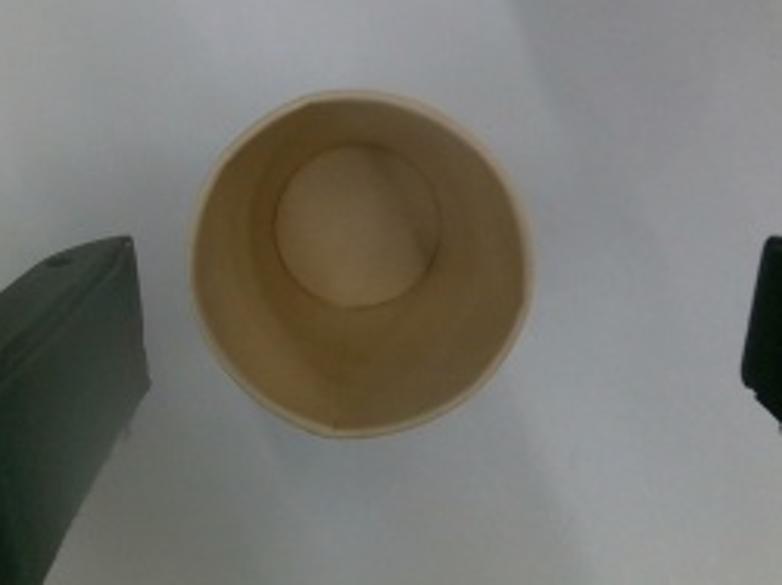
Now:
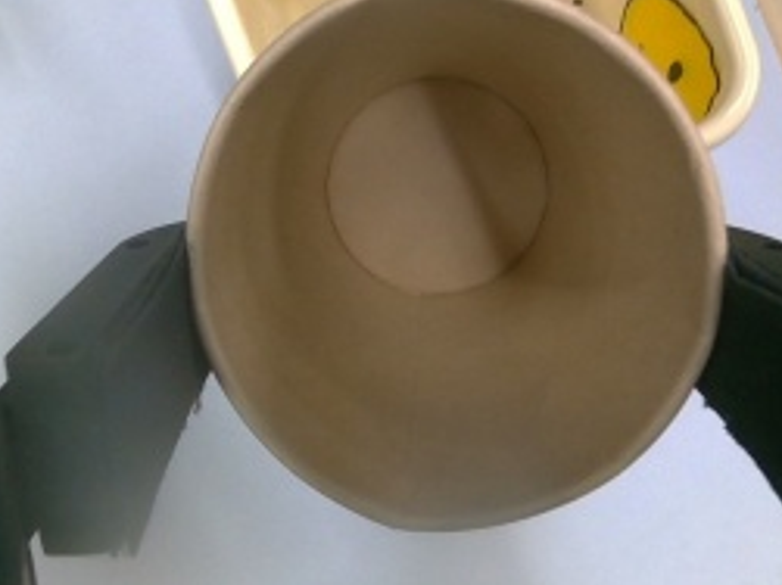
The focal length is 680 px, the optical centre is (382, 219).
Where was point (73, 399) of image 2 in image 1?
on the gripper
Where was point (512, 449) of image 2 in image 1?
moved
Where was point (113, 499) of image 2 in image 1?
on the gripper
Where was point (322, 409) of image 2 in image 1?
moved
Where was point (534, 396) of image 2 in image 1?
moved
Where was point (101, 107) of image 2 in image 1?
out of view
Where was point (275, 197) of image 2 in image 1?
moved
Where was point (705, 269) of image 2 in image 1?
on the gripper
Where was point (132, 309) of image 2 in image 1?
on the gripper
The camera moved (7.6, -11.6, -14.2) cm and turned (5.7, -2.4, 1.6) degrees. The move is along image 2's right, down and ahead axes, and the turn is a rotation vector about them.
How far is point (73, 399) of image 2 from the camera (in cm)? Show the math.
In image 1: it moves with the camera, so can't triangulate
Depth: about 6.3 cm
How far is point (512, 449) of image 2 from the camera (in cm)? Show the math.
In image 1: it moved, so can't triangulate
Depth: about 9.5 cm
